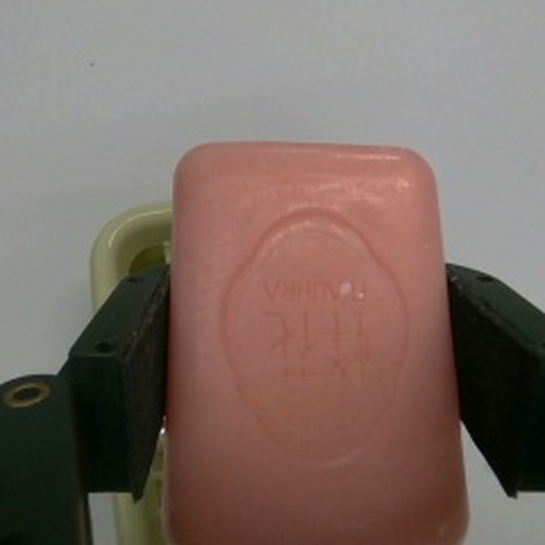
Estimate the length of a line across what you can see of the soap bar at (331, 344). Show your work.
True size ≈ 4.8 cm
Endpoints: (171, 344), (450, 344)
Size in the image = 450 - 171 = 279 px
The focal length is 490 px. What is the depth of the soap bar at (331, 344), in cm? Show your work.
Depth = focal length · true size / size in the image = 490 · 4.8 / 279 = 8.4 cm
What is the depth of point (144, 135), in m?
0.221
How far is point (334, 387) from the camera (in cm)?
8.0
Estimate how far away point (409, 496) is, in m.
0.077
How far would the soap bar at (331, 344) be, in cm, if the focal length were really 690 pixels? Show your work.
Depth = focal length · true size / size in the image = 690 · 4.8 / 279 = 11.9 cm
